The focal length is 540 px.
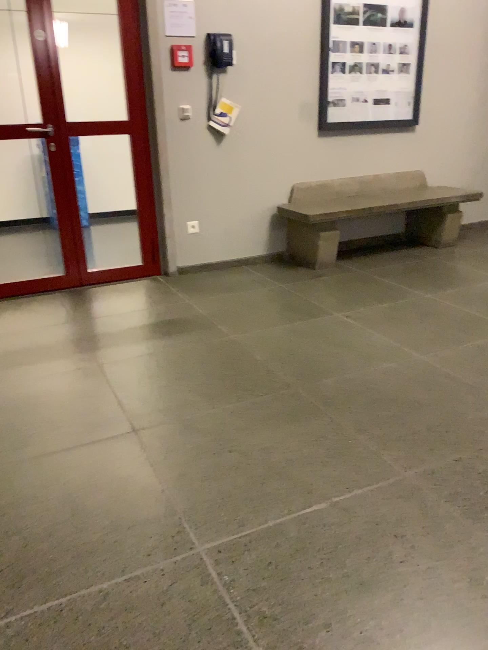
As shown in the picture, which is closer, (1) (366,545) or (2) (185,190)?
(1) (366,545)

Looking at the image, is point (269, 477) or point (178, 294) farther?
point (178, 294)

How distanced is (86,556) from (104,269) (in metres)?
2.74

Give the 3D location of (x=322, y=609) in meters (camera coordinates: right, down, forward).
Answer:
(0.19, 0.70, 1.30)

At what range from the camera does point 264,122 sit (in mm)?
4055

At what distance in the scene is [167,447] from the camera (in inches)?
77.2

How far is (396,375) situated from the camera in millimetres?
2457

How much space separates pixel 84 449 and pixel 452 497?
126 cm

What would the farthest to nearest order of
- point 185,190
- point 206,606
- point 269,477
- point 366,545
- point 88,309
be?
point 185,190 → point 88,309 → point 269,477 → point 366,545 → point 206,606

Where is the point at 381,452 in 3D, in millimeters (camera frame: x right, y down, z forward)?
(487, 473, 1901)

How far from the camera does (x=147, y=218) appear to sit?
386 centimetres

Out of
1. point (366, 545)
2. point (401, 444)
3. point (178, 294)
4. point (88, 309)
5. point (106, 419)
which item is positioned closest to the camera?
point (366, 545)

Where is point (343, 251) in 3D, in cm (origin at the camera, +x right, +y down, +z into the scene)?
(85, -56, 457)

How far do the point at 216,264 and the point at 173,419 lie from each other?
2.25 metres

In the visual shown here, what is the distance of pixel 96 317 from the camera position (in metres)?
3.29

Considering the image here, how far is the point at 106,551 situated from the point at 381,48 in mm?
4198

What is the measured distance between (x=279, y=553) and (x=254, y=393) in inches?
36.2

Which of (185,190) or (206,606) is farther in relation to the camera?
(185,190)

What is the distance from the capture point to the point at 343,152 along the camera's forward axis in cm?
443

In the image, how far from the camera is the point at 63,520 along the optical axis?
1.61 metres

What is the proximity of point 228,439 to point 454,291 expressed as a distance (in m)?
2.21

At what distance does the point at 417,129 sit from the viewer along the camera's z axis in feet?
15.3

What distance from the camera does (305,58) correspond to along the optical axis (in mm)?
4031
